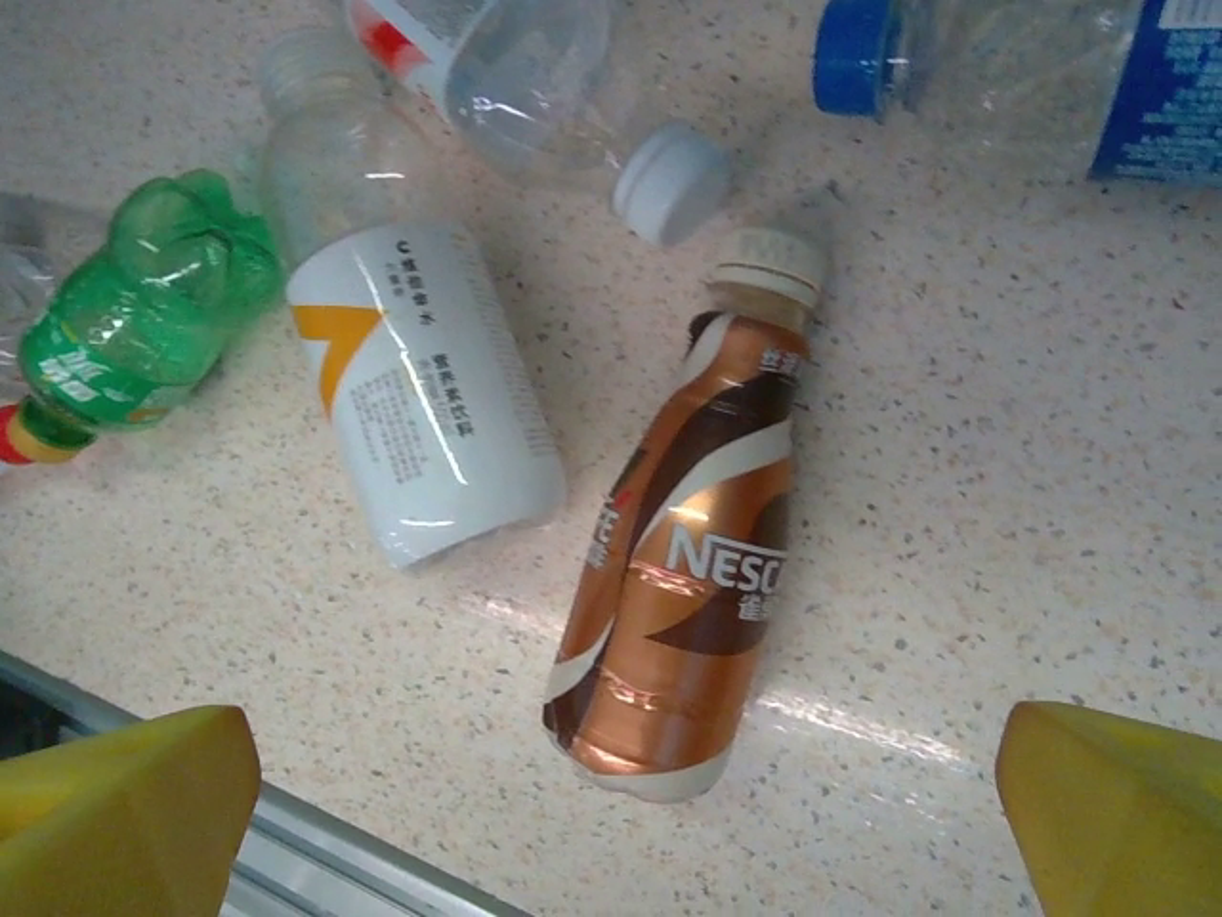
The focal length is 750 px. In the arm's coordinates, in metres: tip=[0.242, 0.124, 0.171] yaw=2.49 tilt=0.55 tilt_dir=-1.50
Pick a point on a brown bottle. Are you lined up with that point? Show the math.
Brown bottle: pixel (669, 619)
Going straight down, the gripper lands at: (813, 545)
Error right in the image ≈ -0.030 m
Error up in the image ≈ -0.013 m
Image right, in the arm's axes = (cos(yaw), sin(yaw)) = (cos(2.49), sin(2.49)) = (-0.795, 0.606)
Image up, in the arm's axes = (-sin(yaw), cos(yaw)) = (-0.606, -0.795)
Move = error right · image right + error up · image up = -0.030 · (-0.795, 0.606) + (-0.013) · (-0.606, -0.795) = (0.032, -0.008) m
Goal = tip + move = (0.242, 0.124) + (0.032, -0.008) = (0.274, 0.116) m
Length of the move = √(0.032² + (-0.008)²) = 0.033 m
Lined up (within 0.02 m)? 0.033 ≥ 0.02, so no
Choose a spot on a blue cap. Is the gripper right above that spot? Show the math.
Blue cap: pixel (850, 75)
Going straight down, the gripper lands at: (813, 545)
Error right in the image ≈ 0.015 m
Error up in the image ≈ 0.131 m
Image right, in the arm's axes = (cos(yaw), sin(yaw)) = (cos(2.49), sin(2.49)) = (-0.795, 0.606)
Image up, in the arm's axes = (-sin(yaw), cos(yaw)) = (-0.606, -0.795)
Move = error right · image right + error up · image up = 0.015 · (-0.795, 0.606) + 0.131 · (-0.606, -0.795) = (-0.091, -0.095) m
Goal = tip + move = (0.242, 0.124) + (-0.091, -0.095) = (0.151, 0.029) m
Length of the move = √((-0.091)² + (-0.095)²) = 0.132 m
Lined up (within 0.02 m)? 0.132 ≥ 0.02, so no
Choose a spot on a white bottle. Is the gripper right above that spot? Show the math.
White bottle: pixel (430, 405)
Going straight down, the gripper lands at: (813, 545)
Error right in the image ≈ -0.101 m
Error up in the image ≈ 0.046 m
Image right, in the arm's axes = (cos(yaw), sin(yaw)) = (cos(2.49), sin(2.49)) = (-0.795, 0.606)
Image up, in the arm's axes = (-sin(yaw), cos(yaw)) = (-0.606, -0.795)
Move = error right · image right + error up · image up = -0.101 · (-0.795, 0.606) + 0.046 · (-0.606, -0.795) = (0.052, -0.098) m
Goal = tip + move = (0.242, 0.124) + (0.052, -0.098) = (0.294, 0.026) m
Length of the move = √(0.052² + (-0.098)²) = 0.111 m
Lined up (within 0.02 m)? 0.111 ≥ 0.02, so no
